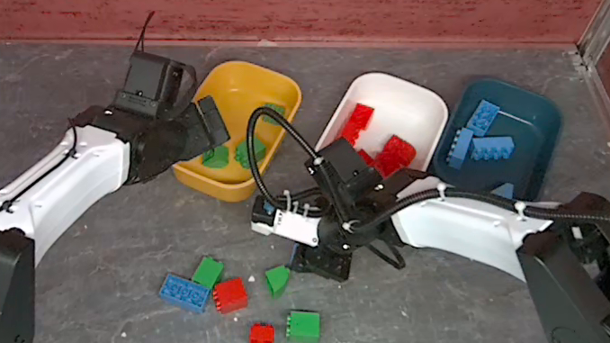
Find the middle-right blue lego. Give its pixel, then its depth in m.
(486, 114), 1.111 m
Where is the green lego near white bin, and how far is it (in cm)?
(245, 150), 82.6 cm
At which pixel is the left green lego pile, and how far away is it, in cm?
(207, 270), 92.2 cm
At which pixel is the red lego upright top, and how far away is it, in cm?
(395, 155), 105.0 cm
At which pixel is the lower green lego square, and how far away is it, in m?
(302, 327), 0.877 m
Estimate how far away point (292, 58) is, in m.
1.224
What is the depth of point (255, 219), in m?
0.853
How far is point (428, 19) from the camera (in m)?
1.221
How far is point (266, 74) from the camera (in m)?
1.111
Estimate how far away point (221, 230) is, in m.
0.996
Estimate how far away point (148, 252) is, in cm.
97.0
